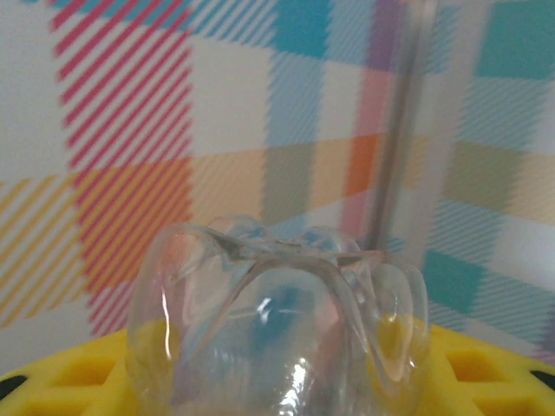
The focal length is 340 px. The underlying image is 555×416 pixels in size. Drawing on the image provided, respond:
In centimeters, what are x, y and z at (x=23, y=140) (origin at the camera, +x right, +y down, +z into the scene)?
(-13.4, -3.7, 18.2)

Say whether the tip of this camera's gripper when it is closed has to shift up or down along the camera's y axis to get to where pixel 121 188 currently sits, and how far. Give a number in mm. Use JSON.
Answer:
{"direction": "up", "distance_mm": 49}

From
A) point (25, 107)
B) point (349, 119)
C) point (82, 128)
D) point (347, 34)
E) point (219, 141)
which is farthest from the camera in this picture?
point (349, 119)

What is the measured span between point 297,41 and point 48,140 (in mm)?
235

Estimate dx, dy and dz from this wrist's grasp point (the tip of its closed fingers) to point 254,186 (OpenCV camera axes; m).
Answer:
(-0.018, -0.057, 0.238)

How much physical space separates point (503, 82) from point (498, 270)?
0.261 meters

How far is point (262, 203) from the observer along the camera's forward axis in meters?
0.348

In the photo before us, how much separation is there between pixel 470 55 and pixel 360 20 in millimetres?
178

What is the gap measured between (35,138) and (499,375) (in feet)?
0.735

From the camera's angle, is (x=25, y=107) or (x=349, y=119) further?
(x=349, y=119)

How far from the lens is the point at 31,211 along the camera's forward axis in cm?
19.4

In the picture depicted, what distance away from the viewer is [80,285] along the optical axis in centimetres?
22.6

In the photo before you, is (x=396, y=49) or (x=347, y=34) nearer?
(x=347, y=34)

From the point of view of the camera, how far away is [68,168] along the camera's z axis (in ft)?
0.662

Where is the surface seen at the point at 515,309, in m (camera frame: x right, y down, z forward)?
(0.350, 0.145, 0.485)

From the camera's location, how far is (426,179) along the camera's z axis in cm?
52.9

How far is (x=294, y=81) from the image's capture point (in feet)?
1.095

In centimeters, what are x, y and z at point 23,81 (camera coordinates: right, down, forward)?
(-12.9, -6.7, 17.5)

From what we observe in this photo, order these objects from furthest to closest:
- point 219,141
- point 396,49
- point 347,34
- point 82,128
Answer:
point 396,49
point 347,34
point 219,141
point 82,128

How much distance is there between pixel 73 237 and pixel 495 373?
0.226 m

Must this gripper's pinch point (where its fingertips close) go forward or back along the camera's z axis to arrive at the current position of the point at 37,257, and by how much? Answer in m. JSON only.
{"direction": "forward", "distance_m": 0.110}

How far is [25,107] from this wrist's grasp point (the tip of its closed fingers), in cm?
18.0

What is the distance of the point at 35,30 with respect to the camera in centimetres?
17.3

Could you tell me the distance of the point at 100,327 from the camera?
24.6 cm

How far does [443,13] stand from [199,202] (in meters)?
0.437

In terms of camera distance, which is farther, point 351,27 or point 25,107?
point 351,27

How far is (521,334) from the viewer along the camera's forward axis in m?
0.487
